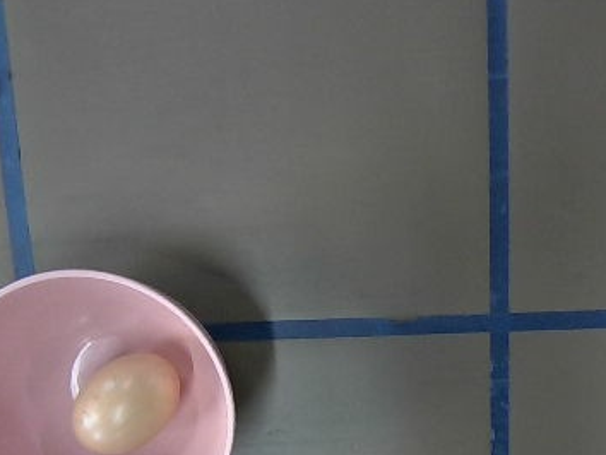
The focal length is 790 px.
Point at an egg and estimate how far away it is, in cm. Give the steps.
Position in the image: (127, 402)
Edge pixels: (83, 446), (168, 361)
Apparent span = √((168 − 83)² + (446 − 361)²) = 120 px
Actual span ≈ 6.0 cm
Depth = focal length × actual span / apparent span = 790 × 6.0 / 120 = 39.5 cm
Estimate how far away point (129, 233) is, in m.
0.398
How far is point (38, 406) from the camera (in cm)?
39.8
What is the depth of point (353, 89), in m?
0.385
